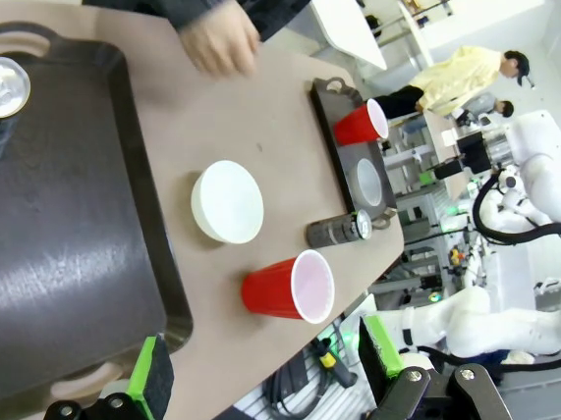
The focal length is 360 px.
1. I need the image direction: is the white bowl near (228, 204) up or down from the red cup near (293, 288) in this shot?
up
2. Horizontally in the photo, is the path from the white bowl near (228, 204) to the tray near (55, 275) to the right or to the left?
left
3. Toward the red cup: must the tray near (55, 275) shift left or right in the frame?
right
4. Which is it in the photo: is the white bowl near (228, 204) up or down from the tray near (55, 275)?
up
